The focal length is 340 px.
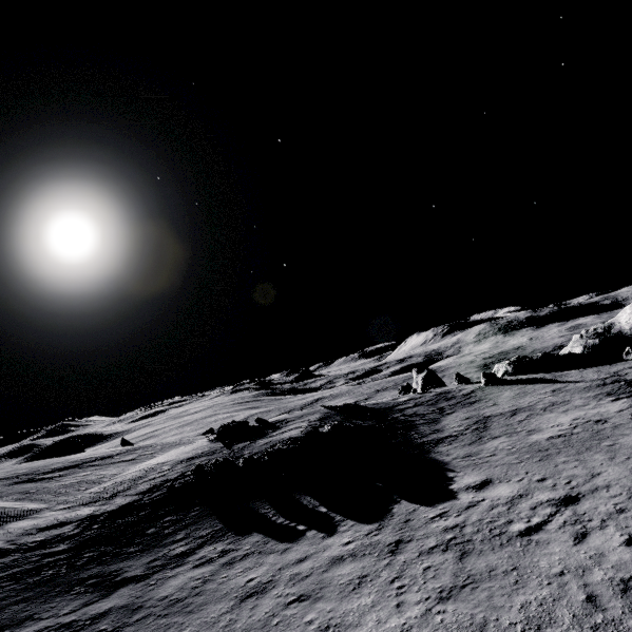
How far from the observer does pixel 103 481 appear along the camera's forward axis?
24.9m

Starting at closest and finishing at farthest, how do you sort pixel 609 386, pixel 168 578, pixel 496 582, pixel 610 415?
1. pixel 496 582
2. pixel 168 578
3. pixel 610 415
4. pixel 609 386

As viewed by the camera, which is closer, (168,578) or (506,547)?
(506,547)

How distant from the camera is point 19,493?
24.2 m

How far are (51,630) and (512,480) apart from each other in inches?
647

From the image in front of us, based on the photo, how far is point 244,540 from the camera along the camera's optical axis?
1372cm

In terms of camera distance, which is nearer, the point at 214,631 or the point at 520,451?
the point at 214,631

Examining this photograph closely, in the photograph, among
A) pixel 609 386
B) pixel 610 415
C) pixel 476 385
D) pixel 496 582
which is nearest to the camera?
pixel 496 582

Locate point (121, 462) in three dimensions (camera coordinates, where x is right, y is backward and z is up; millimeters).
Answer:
(-16931, -29645, -12852)

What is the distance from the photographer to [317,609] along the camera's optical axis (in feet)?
29.6

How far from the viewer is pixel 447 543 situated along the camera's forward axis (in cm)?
1048

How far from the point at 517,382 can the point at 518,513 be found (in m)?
22.6

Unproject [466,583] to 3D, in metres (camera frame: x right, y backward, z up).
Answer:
(3.79, -8.62, -6.76)

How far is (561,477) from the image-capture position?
42.2 feet

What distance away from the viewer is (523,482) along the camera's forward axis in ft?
43.2

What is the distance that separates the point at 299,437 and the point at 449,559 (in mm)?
14655

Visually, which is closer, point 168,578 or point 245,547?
point 168,578

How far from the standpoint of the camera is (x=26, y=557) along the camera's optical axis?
15246 mm

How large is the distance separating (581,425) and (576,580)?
12324mm

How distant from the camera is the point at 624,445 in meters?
14.2

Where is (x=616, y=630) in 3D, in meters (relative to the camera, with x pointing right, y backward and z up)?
(5.69, -6.51, -5.96)

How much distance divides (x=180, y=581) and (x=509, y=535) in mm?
10824

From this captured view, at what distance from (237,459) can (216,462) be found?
1745mm
